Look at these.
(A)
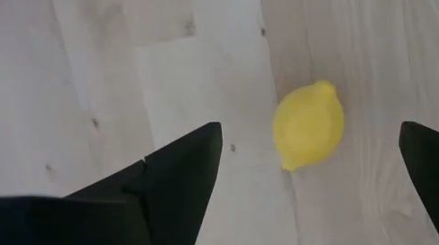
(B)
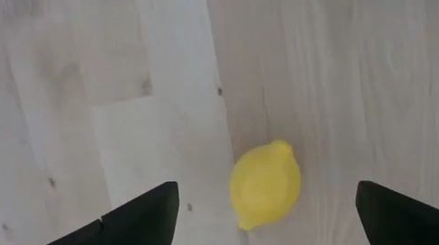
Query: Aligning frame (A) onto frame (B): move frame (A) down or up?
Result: down
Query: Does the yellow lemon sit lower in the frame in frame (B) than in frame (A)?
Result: yes
